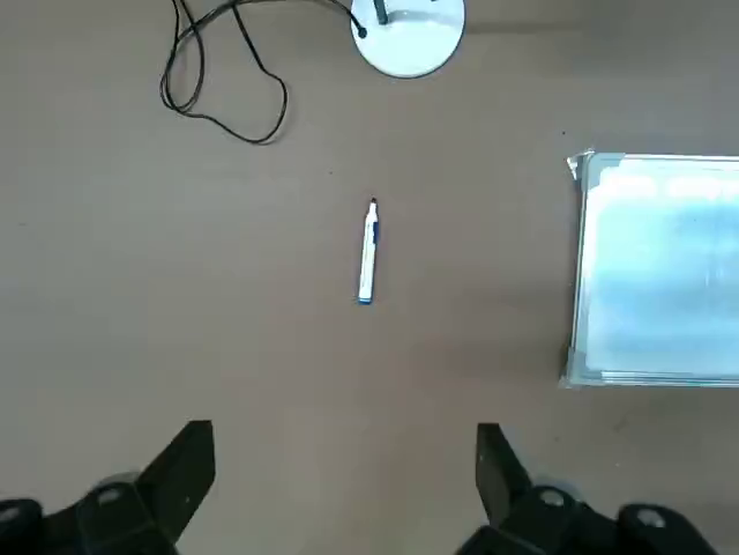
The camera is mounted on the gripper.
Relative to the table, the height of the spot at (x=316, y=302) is 0.0 cm.
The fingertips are 43.7 cm off the table.
